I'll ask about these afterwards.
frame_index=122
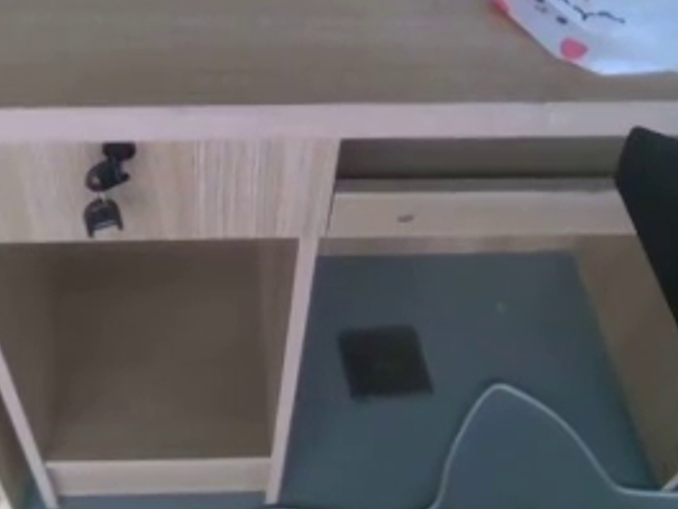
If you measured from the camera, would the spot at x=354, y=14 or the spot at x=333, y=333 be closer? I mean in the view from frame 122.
It looks like the spot at x=354, y=14 is nearer.
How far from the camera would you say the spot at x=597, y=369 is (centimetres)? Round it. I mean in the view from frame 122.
Maybe 117 cm.
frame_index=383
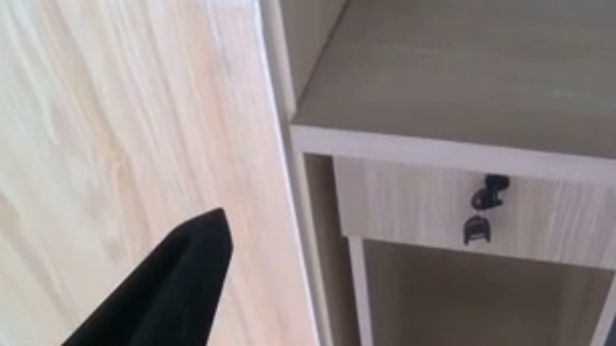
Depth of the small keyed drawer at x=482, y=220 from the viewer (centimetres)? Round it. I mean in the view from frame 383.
Its depth is about 54 cm.
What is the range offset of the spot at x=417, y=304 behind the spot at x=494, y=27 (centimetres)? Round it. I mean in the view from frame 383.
Approximately 40 cm.
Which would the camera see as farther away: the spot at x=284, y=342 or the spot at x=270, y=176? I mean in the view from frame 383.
The more distant is the spot at x=284, y=342.
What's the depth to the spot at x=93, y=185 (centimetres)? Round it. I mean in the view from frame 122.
Approximately 50 cm.
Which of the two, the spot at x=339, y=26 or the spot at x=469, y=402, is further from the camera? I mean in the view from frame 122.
Looks like the spot at x=469, y=402.
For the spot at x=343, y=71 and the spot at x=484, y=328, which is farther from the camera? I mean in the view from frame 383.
The spot at x=484, y=328 is the more distant one.
